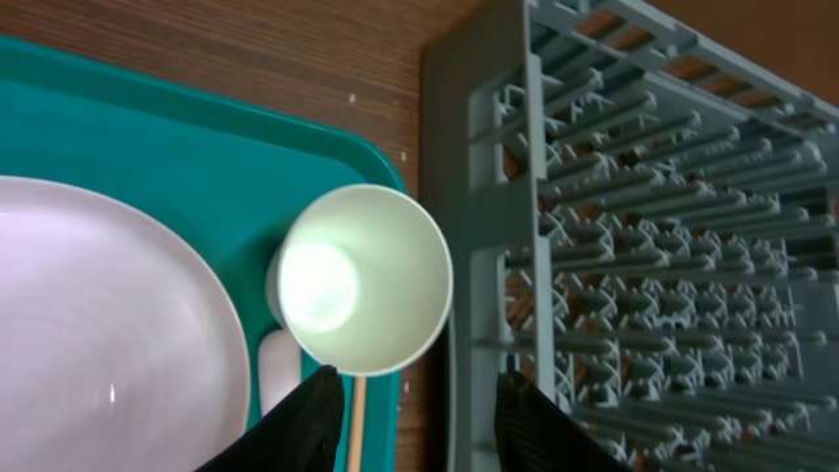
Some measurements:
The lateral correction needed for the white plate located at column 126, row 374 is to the left.
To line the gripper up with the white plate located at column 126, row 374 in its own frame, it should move 13.6 cm left and 7.1 cm down.
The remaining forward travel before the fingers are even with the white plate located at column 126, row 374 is 7.7 cm.
